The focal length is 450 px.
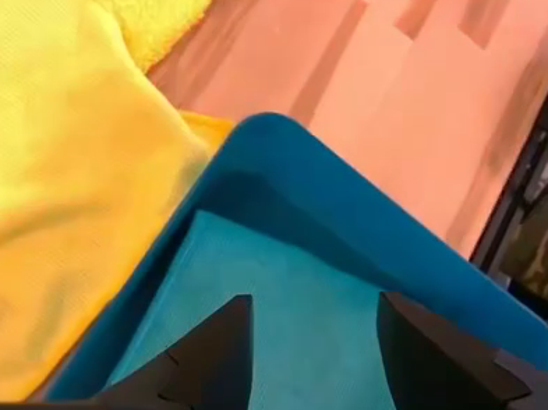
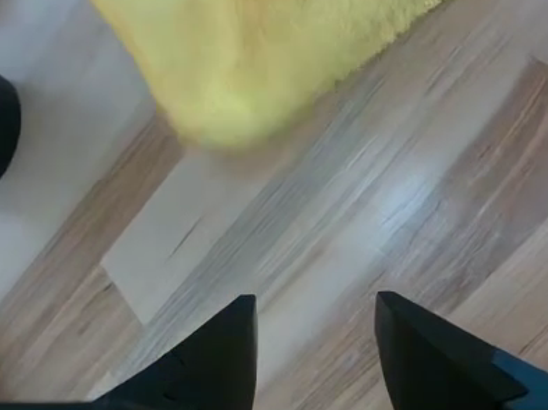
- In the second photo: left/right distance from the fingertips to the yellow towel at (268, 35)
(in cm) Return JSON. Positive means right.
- {"right_cm": -1.2}
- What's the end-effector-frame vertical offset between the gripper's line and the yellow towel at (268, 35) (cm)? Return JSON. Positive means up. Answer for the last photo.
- {"up_cm": 6.9}
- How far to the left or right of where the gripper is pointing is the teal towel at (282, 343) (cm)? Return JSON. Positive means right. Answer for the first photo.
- {"right_cm": -0.5}
